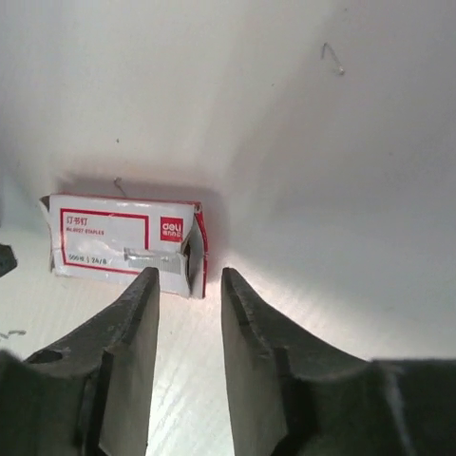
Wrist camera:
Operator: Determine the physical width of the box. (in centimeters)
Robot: Close to 3.8 cm.
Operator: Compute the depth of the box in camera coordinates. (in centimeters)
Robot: 17.6 cm.
